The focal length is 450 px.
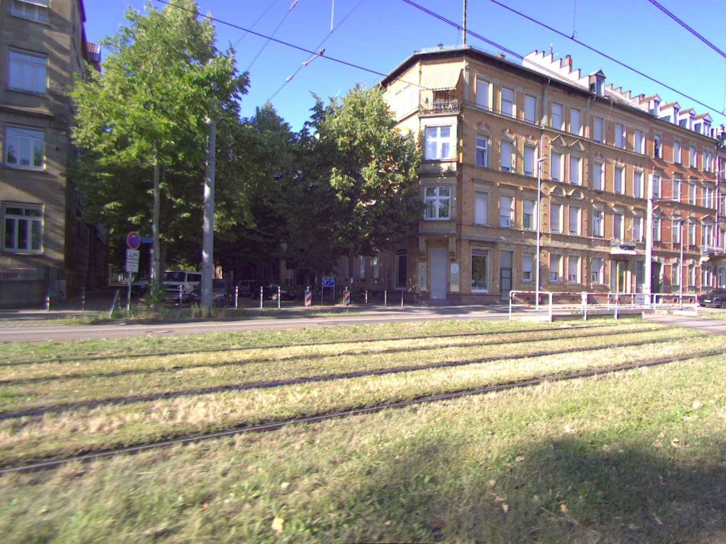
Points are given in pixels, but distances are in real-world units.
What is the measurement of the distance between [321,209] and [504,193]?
1287cm

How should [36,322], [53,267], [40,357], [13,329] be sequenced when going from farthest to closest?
1. [53,267]
2. [36,322]
3. [13,329]
4. [40,357]

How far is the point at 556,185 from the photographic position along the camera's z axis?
32592 mm

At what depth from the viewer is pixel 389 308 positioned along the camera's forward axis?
74.9 ft

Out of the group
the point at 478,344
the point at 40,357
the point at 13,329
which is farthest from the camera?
the point at 13,329

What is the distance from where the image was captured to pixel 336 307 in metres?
22.3

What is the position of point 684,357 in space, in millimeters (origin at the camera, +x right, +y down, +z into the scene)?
(5621, 1443, 7449)

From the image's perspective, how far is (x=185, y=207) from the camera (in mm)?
21965

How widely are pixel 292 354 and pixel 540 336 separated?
6.08 meters

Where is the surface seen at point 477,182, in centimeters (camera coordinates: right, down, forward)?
(769, -572, 2946)

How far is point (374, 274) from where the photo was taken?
35.2m

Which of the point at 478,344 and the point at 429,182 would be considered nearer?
the point at 478,344

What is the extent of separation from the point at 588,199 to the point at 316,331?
1224 inches

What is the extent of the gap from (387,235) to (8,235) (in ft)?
77.9

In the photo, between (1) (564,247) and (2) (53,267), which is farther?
(1) (564,247)

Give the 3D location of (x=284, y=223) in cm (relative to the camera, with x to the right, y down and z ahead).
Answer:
(-666, -404, 3902)

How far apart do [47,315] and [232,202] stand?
30.1 feet

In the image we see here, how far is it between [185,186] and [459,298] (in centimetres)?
1743

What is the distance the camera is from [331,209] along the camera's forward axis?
24143mm

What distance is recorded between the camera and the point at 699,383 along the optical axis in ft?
17.8

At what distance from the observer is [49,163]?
85.7ft

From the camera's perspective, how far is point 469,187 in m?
29.1
